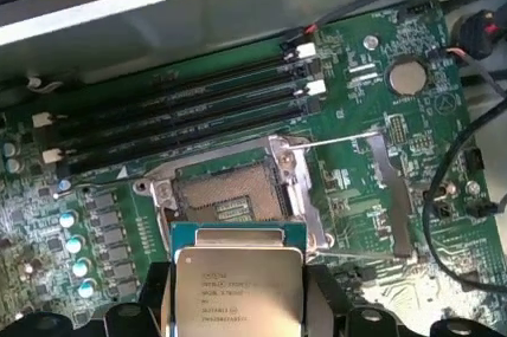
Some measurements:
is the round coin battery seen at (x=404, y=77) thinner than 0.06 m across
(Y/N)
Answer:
Y.
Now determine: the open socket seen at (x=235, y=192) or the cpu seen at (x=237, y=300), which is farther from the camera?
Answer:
open socket
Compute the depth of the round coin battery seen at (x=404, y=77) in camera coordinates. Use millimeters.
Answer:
262
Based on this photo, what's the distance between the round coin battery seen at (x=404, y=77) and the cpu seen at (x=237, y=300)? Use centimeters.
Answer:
18
